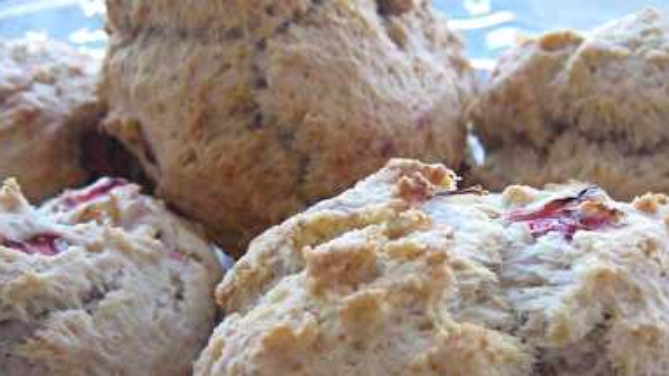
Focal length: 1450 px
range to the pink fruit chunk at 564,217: 6.6 inches
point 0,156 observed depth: 8.6 inches
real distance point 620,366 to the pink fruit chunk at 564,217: 0.9 inches
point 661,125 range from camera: 7.9 inches
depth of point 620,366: 6.0 inches
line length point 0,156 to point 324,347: 3.4 inches
